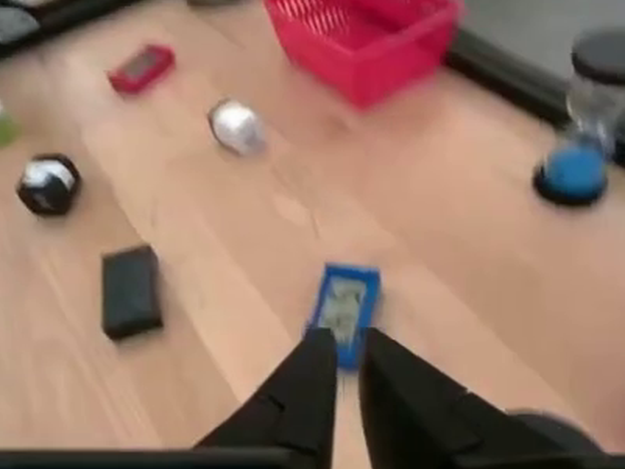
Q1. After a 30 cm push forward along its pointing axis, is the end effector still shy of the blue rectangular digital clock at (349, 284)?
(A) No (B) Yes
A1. A

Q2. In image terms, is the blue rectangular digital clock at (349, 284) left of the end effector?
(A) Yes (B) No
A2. B

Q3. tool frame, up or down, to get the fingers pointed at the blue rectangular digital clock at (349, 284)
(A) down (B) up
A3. A

